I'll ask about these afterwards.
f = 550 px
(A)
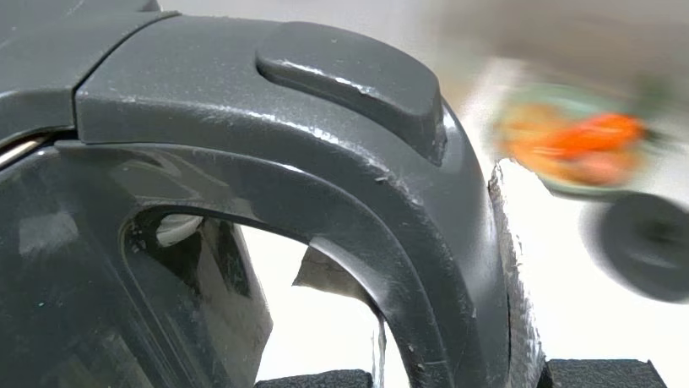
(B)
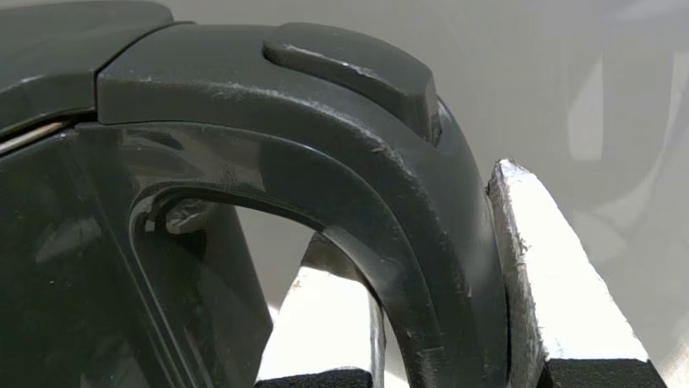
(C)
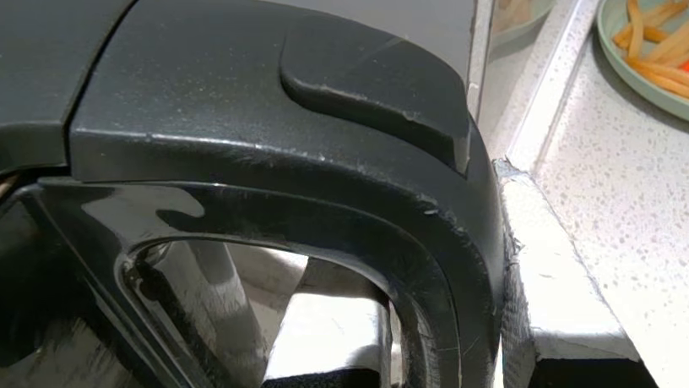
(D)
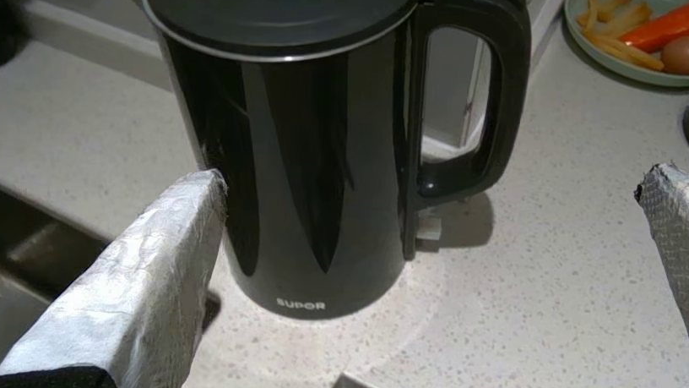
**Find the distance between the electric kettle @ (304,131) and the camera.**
around 0.263 meters

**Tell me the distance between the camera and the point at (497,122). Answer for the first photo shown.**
around 0.668 meters

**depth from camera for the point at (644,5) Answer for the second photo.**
around 0.307 meters

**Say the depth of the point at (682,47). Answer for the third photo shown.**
around 0.390 meters

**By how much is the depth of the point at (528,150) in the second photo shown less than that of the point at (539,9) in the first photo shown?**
0.302 meters

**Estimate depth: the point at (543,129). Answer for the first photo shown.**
around 0.675 meters

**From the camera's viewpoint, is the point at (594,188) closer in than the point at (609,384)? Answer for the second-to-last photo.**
no

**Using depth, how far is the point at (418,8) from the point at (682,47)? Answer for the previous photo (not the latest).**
around 0.337 meters

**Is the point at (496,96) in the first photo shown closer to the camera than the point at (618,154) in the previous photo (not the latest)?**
no

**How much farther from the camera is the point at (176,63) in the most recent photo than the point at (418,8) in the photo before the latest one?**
0.107 meters

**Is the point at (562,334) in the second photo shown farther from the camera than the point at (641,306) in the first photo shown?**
no

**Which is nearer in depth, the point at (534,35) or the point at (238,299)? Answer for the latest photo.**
the point at (238,299)

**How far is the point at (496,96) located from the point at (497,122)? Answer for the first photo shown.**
around 0.034 meters

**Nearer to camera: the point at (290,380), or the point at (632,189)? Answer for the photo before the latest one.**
the point at (290,380)

